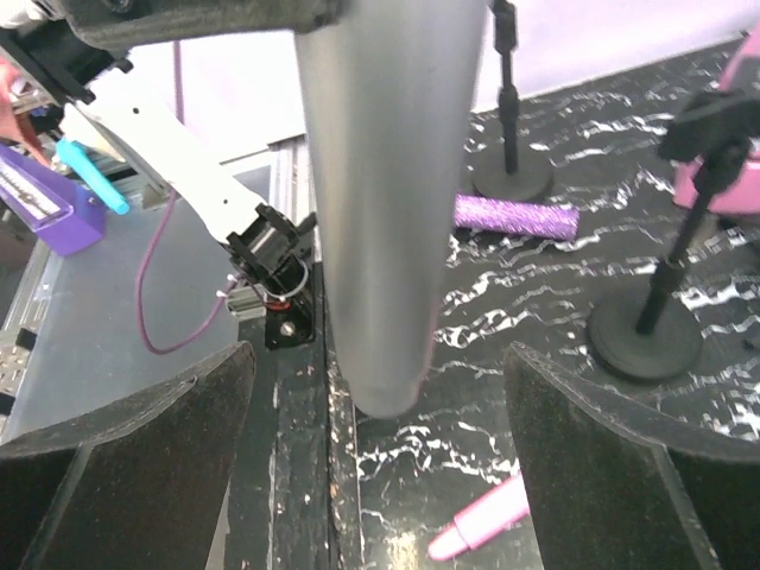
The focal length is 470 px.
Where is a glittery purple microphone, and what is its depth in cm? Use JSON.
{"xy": [518, 219], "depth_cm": 57.7}
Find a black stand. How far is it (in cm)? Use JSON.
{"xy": [515, 172], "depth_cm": 63.6}
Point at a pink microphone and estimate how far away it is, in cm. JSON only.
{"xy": [502, 505], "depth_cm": 42.4}
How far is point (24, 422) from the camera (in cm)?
67.2
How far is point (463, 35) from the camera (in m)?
0.073
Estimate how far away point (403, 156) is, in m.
0.084
